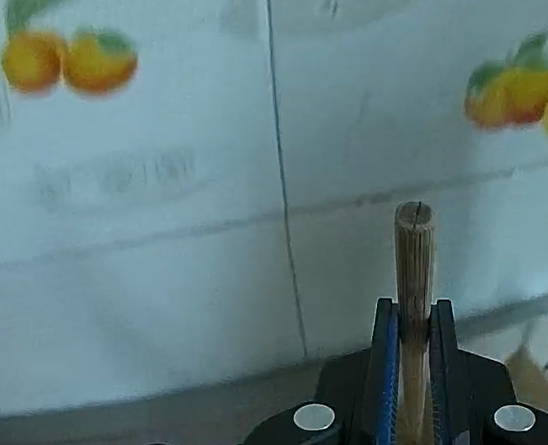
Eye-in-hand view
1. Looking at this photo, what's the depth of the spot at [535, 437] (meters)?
0.065 m
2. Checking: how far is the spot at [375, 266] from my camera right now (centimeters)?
29.6 cm
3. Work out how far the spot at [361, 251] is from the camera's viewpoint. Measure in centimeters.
28.9 cm
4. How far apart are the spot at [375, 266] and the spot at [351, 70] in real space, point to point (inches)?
4.6 in
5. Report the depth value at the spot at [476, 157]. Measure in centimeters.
27.2 cm
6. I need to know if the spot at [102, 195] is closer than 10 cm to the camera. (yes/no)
No
